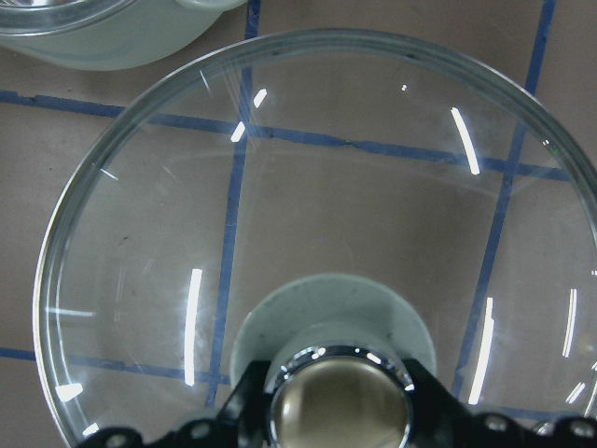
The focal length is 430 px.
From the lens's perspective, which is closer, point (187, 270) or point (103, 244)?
point (103, 244)

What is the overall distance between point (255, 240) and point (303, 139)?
98 mm

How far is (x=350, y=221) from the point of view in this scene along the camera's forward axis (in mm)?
383

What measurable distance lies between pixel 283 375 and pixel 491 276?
0.33 meters

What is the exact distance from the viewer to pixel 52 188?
14.82 inches

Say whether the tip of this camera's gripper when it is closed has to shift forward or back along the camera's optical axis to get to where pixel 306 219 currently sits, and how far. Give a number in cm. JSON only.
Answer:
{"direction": "forward", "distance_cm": 22.3}

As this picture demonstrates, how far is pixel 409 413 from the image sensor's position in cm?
12.1

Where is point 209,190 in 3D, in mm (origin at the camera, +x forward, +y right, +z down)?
(365, -76, -28)

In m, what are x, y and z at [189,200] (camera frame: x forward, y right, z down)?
(0.357, -0.091, -0.020)

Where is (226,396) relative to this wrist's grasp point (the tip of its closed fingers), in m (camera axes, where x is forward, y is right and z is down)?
(0.226, -0.078, 0.095)

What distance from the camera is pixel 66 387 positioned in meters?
0.17

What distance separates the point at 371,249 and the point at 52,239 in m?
0.28

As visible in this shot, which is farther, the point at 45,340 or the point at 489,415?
the point at 45,340

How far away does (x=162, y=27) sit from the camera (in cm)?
30.9

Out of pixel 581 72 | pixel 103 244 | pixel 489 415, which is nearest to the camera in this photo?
pixel 489 415

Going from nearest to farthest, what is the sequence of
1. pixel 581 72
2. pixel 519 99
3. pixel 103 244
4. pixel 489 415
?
pixel 489 415 → pixel 519 99 → pixel 103 244 → pixel 581 72

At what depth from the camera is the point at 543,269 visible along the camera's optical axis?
0.39m

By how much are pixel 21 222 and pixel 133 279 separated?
13.0 centimetres

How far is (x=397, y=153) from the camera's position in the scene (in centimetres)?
37.2

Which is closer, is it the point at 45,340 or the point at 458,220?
the point at 45,340

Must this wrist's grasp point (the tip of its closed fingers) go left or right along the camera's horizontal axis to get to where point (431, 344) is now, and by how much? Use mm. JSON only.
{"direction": "right", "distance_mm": 31}

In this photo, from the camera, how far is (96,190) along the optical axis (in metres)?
0.17

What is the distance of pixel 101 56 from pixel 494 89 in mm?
285

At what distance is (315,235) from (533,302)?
0.21 m

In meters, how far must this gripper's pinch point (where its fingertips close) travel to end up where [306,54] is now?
0.12

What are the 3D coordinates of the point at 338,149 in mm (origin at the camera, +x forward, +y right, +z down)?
(371, 32, -63)

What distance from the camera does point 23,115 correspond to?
36.4 cm
